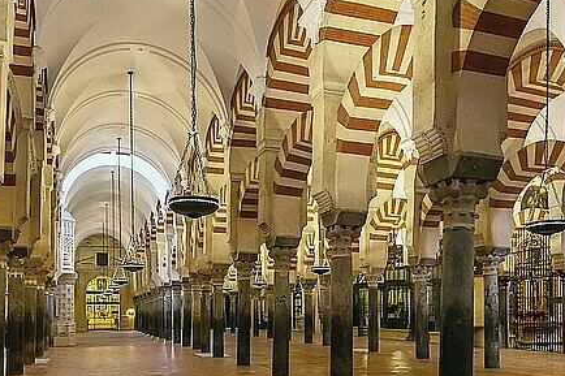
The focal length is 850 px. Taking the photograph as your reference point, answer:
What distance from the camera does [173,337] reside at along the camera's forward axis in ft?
69.4

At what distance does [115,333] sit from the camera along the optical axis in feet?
107

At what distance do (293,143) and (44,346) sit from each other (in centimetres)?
903

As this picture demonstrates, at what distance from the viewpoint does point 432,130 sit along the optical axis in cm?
527

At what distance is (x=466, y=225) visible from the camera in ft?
17.1

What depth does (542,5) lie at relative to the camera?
9059mm

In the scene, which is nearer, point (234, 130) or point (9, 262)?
point (9, 262)

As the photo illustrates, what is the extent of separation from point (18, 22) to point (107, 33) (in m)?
4.61

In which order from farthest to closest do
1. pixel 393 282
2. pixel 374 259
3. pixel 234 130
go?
pixel 393 282 > pixel 374 259 > pixel 234 130

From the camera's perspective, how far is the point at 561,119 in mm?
12849

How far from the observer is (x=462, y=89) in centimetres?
528

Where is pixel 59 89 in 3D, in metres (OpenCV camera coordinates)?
(-3.84, -1.70, 14.60)

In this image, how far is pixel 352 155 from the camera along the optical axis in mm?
7824

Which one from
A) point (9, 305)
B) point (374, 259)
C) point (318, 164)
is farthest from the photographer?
point (374, 259)

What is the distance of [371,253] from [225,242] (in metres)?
3.15

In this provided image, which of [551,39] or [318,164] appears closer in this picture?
[318,164]

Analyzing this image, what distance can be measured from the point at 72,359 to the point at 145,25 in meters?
5.59

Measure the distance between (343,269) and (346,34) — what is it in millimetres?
2128

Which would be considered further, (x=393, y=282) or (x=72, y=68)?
(x=393, y=282)

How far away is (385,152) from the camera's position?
1488cm

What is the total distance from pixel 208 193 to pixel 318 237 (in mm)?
9134

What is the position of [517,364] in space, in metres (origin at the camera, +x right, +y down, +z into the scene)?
(3.13, 2.35, 11.36)

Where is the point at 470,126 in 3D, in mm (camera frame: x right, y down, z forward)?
(1166, -379, 5244)
